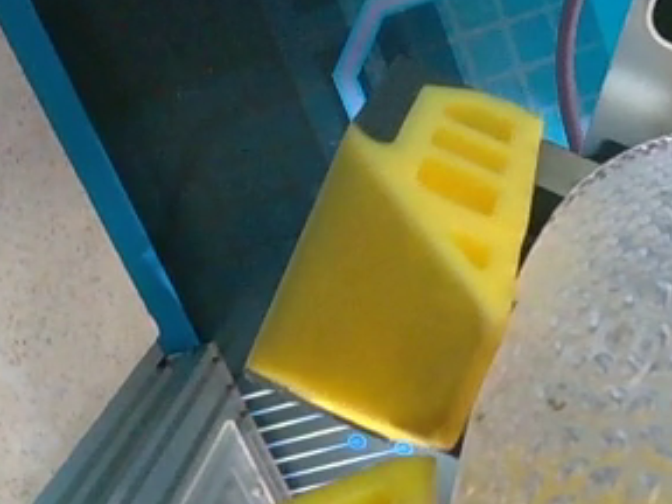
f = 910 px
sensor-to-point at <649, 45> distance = 0.167m
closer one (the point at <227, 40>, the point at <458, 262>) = The point at <458, 262>
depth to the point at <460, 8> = 0.660m
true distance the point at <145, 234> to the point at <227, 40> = 0.190m
